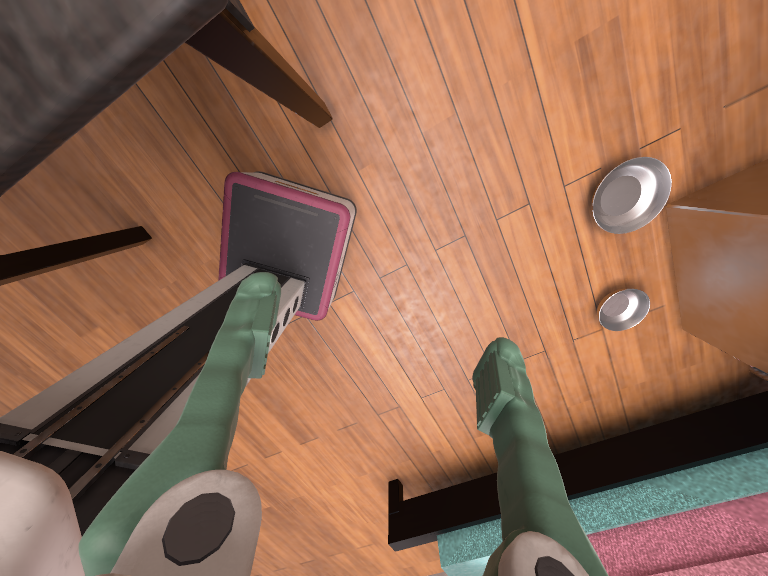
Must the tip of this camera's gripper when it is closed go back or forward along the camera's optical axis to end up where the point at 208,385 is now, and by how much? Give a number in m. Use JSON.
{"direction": "back", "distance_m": 0.066}

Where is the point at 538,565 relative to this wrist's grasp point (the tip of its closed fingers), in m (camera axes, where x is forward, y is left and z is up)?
(-0.083, -0.030, -0.032)

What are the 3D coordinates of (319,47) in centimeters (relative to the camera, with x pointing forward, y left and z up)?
(85.8, 20.5, 76.4)

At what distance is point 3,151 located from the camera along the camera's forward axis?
299 mm

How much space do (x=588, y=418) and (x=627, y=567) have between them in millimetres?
590

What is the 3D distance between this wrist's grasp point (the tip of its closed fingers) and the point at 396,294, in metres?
1.05

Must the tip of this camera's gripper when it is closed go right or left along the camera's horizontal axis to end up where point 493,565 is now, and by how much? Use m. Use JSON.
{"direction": "right", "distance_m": 0.024}

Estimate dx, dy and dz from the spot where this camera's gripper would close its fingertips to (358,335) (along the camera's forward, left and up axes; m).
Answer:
(1.141, 0.120, -0.203)

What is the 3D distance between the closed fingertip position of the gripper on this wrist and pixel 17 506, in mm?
243

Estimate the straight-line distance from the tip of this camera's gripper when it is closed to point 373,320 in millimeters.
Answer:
1116

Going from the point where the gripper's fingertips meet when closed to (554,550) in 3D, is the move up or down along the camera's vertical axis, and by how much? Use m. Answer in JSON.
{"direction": "down", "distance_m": 0.032}

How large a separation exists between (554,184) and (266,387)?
159.2 cm

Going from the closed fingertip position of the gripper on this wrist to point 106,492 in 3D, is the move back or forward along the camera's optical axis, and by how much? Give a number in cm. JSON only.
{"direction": "forward", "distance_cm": 16.5}

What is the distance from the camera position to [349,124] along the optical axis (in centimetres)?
93.9

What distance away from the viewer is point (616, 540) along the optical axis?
3.525 ft

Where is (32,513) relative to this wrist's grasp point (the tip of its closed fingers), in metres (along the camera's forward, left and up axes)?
(0.028, 0.210, -0.114)

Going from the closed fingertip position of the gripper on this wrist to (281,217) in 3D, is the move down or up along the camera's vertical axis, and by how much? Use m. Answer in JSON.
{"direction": "up", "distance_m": 0.237}

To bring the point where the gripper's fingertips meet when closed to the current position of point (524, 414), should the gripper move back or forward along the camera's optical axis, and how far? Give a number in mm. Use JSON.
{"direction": "back", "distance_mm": 41}

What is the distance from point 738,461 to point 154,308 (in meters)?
2.55

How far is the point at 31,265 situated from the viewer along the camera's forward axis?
0.74m
